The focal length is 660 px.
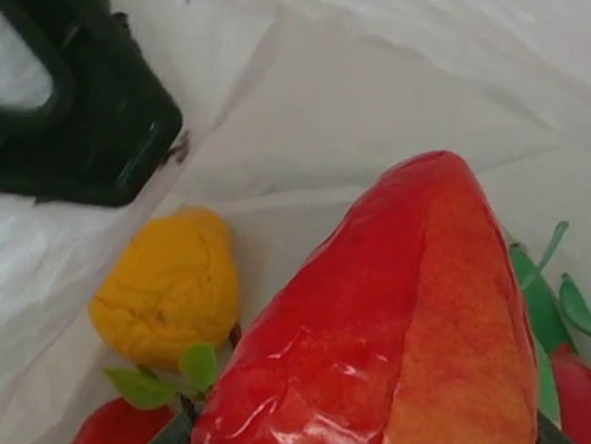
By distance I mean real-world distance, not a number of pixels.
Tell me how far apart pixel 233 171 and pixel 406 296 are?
29.8 centimetres

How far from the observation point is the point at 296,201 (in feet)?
1.19

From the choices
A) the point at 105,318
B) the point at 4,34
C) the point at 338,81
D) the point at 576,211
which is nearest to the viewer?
the point at 4,34

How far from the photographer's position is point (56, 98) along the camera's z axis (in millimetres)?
75

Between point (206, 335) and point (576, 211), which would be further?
point (576, 211)

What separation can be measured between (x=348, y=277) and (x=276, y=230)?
0.874ft

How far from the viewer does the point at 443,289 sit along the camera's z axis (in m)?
0.08

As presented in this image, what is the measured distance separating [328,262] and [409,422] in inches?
0.97

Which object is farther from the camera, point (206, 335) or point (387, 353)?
point (206, 335)

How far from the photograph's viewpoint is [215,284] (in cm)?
29.0

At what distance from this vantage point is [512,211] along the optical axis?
13.57 inches

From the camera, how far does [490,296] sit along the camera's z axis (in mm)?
85

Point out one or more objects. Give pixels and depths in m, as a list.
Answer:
- red fruit (372, 400): 0.076 m

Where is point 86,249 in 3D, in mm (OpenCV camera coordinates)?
(-26, 3, 86)

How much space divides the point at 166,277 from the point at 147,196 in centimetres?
19.8

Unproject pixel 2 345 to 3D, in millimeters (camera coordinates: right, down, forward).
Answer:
(-36, 15, 85)

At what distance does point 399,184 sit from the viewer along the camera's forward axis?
0.317 feet

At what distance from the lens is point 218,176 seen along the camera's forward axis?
1.227ft
